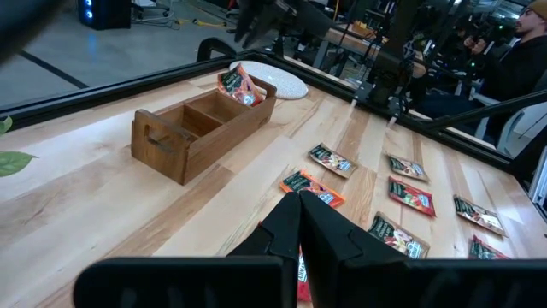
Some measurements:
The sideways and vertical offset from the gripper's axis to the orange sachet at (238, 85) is 0.072m left and 0.009m up.
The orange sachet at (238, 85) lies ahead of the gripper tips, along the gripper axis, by 0.367m.
